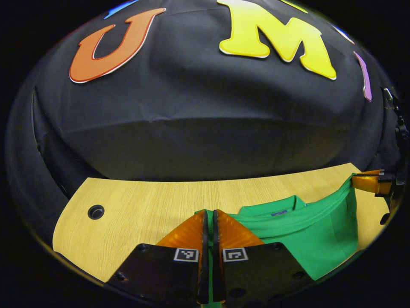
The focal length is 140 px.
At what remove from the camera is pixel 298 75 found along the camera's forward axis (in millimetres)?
205

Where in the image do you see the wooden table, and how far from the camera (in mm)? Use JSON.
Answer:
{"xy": [145, 199], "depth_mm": 284}

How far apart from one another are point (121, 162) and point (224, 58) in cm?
36.8

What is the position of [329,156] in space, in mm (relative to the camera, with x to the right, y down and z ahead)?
(418, 6, 315)

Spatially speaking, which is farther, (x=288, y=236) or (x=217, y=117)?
(x=217, y=117)

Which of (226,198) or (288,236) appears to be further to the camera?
(226,198)

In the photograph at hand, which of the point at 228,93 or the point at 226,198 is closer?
the point at 228,93

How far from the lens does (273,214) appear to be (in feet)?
0.74

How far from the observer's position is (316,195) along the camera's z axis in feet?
0.83

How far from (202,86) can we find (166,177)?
0.27 metres

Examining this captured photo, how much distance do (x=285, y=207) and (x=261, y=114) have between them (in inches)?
9.23

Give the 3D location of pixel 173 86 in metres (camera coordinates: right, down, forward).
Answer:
(-0.064, -0.151, 0.235)

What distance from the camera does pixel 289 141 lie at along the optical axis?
0.966ft

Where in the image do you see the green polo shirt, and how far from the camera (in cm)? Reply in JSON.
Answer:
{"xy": [307, 233], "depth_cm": 15.4}

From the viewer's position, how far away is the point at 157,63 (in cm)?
20.6

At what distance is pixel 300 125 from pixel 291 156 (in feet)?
0.33

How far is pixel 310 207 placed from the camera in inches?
7.55

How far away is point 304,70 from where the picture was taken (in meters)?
0.20

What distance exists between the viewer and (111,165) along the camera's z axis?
317 millimetres
